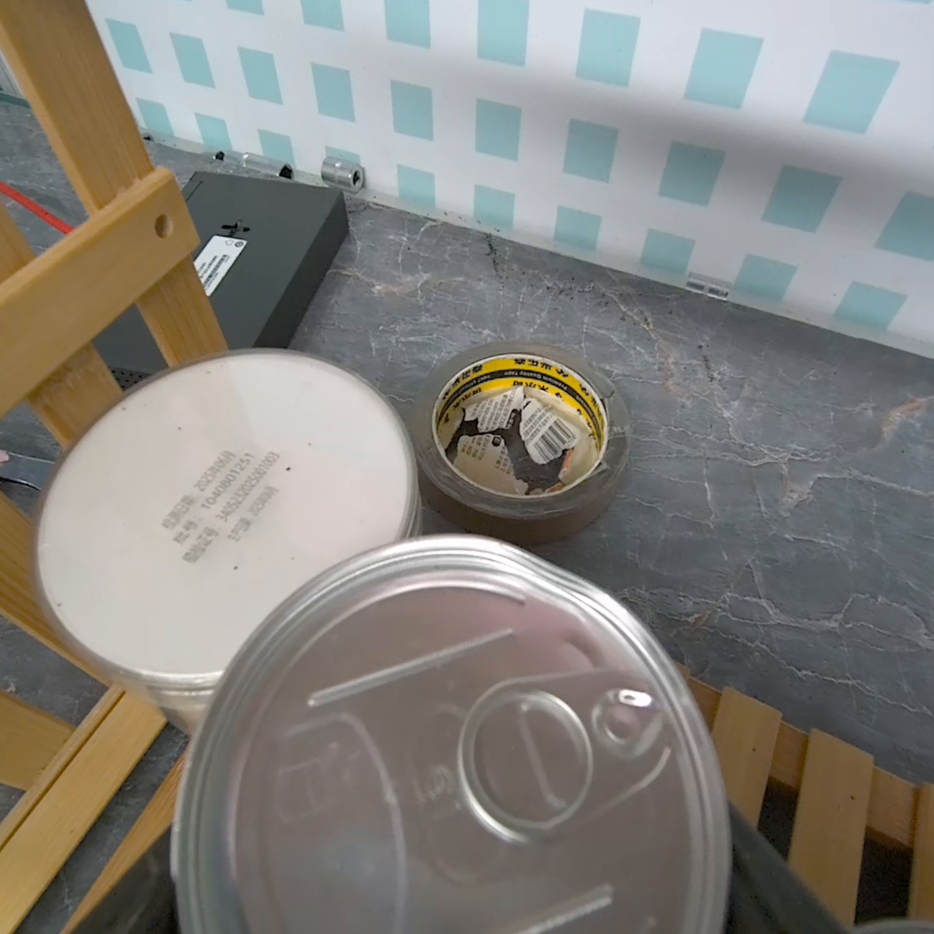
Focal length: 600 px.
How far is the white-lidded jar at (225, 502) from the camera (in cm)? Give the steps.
Actual size ≈ 8.6 cm
Edge pixels: (70, 645), (361, 378)
Size in pixels = √((361 − 70)² + (645 − 378)²) = 395 px
Distance from the camera = focal length × actual size / size in pixels = 600 × 8.6 / 395 = 13.1 cm
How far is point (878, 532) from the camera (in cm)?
26.9
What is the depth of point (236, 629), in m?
0.122
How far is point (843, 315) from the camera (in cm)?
36.9
